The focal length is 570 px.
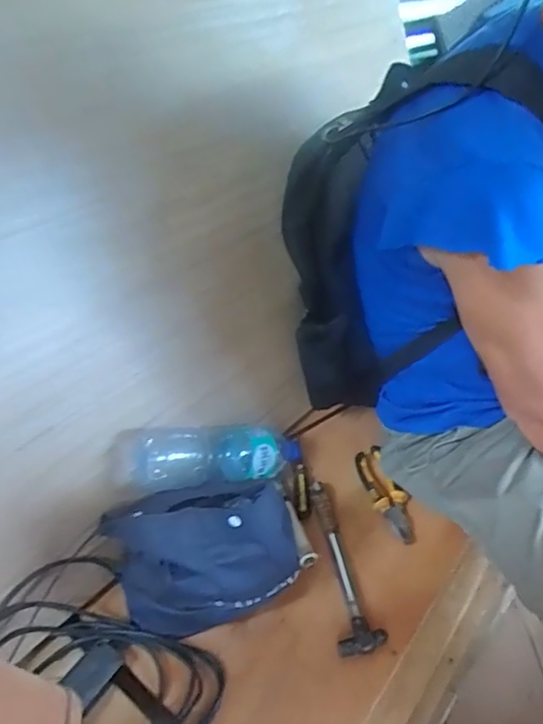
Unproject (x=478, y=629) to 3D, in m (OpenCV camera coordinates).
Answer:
(0.307, 0.396, 0.852)

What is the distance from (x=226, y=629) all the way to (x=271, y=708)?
101mm

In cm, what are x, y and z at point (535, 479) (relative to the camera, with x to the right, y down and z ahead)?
(31.3, 13.8, 67.7)

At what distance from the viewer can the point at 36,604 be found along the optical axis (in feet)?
2.14

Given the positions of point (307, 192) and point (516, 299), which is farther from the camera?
point (307, 192)

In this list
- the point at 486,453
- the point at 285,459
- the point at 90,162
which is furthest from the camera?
the point at 285,459

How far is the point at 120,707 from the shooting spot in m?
0.63

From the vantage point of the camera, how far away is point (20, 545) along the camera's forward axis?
640 millimetres

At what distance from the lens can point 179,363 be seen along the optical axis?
0.77m

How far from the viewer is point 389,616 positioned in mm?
696

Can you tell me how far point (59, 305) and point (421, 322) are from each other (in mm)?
437

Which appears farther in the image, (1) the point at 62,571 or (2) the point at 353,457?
(2) the point at 353,457

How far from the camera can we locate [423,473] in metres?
0.79

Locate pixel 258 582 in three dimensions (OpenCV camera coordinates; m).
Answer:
(-0.014, 0.231, 0.605)

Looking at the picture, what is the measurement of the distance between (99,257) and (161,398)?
200 millimetres

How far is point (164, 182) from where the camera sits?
2.429ft

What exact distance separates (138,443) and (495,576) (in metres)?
0.59

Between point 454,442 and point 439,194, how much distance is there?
14.08 inches

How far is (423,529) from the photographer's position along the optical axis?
804 mm

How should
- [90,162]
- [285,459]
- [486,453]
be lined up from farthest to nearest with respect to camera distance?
[285,459]
[486,453]
[90,162]

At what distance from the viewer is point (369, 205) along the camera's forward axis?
2.209 ft

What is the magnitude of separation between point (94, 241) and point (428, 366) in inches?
17.53

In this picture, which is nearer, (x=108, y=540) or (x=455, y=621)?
(x=108, y=540)
